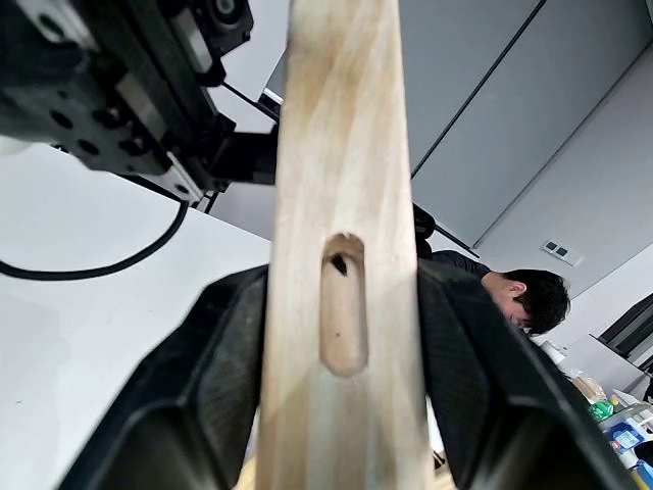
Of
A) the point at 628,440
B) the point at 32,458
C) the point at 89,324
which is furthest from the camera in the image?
the point at 628,440

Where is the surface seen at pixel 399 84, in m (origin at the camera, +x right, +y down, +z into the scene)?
(0.021, -0.055, 0.097)

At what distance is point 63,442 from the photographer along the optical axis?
236mm

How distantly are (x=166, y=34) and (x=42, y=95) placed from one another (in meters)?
0.045

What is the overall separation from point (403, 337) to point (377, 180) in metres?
0.044

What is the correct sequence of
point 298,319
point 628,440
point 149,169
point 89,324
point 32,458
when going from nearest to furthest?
point 298,319, point 149,169, point 32,458, point 89,324, point 628,440

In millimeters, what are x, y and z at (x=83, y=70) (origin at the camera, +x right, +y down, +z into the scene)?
(-64, -48, 79)

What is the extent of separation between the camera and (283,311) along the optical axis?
3.01 inches

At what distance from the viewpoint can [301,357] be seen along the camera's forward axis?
0.074 meters

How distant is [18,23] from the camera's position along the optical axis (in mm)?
81

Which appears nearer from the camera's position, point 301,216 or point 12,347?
point 301,216

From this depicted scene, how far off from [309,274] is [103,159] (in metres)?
0.086

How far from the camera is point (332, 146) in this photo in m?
0.092

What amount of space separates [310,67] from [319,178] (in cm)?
3.9

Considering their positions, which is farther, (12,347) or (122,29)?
(12,347)

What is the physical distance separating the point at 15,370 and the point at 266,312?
0.313 metres

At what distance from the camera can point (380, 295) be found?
78 millimetres

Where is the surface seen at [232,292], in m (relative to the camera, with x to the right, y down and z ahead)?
(-0.023, 0.008, 0.071)

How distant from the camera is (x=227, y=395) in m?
0.061

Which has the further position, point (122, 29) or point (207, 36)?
point (207, 36)

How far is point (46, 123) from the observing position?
98mm

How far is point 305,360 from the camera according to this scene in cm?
7.3
